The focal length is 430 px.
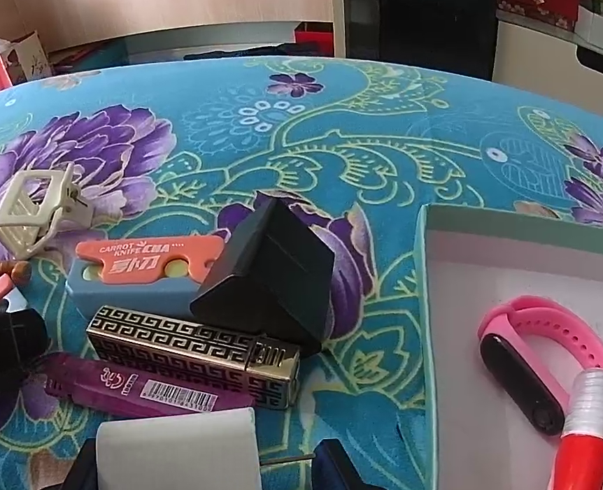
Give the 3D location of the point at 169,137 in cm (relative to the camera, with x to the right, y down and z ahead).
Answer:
(-8.6, -7.7, 28.0)

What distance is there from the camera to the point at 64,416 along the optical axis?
0.438ft

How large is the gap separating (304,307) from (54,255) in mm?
144

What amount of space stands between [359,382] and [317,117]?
7.62 inches

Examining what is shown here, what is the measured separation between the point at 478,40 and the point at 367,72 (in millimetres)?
957

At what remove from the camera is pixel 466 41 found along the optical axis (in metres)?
1.063

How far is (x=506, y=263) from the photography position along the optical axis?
0.189m

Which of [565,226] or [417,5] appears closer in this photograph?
[565,226]

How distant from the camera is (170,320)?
149mm

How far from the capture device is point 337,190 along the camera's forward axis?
0.767 feet

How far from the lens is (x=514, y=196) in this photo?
23.5cm

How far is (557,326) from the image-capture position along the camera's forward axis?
156 mm

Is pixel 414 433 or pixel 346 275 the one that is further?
pixel 346 275

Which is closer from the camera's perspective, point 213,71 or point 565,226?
point 565,226

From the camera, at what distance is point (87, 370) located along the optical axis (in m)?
0.139

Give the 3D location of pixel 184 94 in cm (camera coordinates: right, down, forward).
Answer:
(-8.9, -12.7, 32.9)

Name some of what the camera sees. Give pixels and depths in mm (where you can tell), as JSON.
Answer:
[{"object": "red tube", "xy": [573, 479]}, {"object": "purple flat lighter", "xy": [140, 392], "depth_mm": 134}, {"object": "white plug", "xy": [182, 486], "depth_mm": 85}, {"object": "shallow white tray", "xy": [490, 248], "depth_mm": 186}, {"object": "pink wristband", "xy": [545, 347], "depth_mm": 158}]

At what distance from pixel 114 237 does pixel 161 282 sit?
6.4 centimetres
